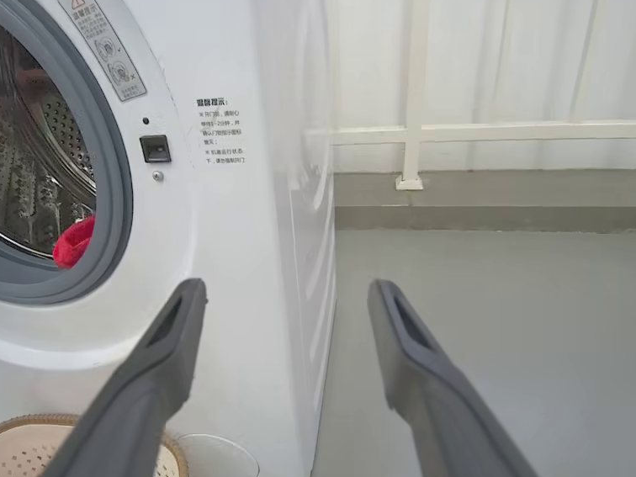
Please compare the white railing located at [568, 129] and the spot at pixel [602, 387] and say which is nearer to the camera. spot at pixel [602, 387]
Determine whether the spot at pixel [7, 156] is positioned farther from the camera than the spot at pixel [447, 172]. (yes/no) No.
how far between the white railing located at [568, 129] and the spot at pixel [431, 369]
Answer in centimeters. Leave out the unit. 129.8
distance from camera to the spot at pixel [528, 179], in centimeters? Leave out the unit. 126.4
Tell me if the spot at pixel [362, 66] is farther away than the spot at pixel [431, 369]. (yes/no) Yes.
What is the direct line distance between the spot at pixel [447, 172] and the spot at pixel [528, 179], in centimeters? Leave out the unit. 22.6
